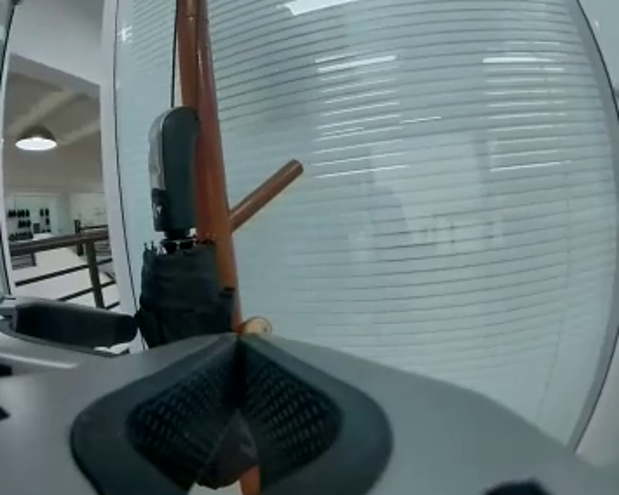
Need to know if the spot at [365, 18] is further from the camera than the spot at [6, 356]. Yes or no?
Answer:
yes
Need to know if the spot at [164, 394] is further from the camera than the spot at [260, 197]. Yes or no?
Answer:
no
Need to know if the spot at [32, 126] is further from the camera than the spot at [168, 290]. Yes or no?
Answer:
yes
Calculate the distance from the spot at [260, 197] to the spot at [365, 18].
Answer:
About 0.42m apart.
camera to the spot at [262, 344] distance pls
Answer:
It's about 0.10m away.
